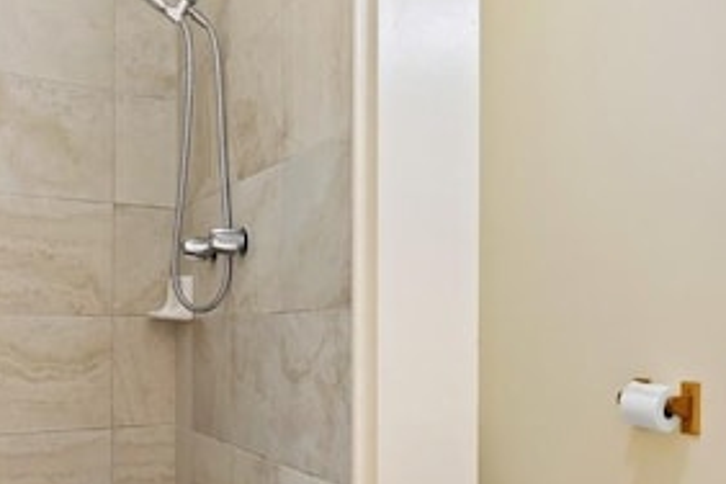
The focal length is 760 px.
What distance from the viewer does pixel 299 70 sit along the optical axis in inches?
58.0

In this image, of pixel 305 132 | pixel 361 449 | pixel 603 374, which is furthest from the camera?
pixel 603 374

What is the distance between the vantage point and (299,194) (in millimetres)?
1446

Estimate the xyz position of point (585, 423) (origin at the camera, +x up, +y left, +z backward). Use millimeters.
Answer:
(-502, -616, -2013)

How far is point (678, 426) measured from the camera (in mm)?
1711

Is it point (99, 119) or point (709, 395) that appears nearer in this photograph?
point (709, 395)

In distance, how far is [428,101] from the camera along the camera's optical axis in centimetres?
129

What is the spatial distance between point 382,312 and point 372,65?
0.40m

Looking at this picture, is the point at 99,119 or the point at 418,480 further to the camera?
the point at 99,119

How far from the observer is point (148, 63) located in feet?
7.30

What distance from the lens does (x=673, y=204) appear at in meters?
1.82

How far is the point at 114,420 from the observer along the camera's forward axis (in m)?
2.07

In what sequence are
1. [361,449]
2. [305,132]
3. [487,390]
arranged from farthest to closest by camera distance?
[487,390], [305,132], [361,449]

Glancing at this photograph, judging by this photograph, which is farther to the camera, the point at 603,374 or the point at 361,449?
the point at 603,374

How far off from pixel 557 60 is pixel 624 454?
114 centimetres

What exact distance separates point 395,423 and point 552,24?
4.90ft

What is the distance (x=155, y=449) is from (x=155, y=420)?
0.08 meters

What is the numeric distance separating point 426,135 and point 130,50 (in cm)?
123

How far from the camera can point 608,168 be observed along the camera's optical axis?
202cm

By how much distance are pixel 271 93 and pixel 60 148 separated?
76 centimetres

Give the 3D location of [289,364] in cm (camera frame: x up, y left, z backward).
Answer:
(-23, 13, -145)

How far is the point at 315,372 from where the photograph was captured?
134cm

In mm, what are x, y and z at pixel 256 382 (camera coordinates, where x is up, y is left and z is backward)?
(-298, 218, -1606)
